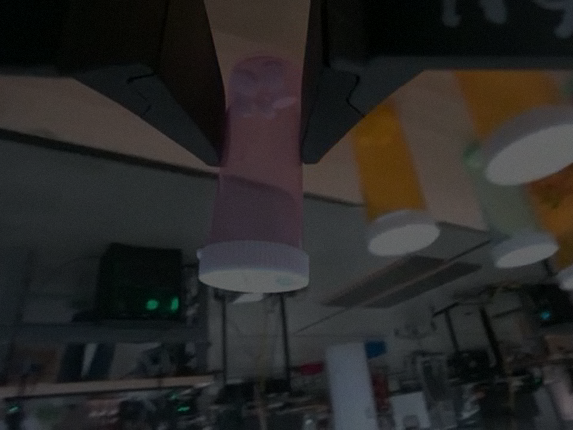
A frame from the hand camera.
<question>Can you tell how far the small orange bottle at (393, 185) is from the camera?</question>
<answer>0.5 feet</answer>
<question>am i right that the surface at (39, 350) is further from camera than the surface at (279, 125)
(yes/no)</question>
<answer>Yes</answer>
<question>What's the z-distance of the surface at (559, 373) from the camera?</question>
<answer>14.6 feet</answer>
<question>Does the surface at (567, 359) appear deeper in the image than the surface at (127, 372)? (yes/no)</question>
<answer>Yes</answer>
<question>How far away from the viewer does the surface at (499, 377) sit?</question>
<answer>14.0 feet</answer>
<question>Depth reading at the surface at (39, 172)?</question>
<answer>5.9 feet</answer>
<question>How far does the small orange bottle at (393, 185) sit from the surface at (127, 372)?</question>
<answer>9.9 feet</answer>
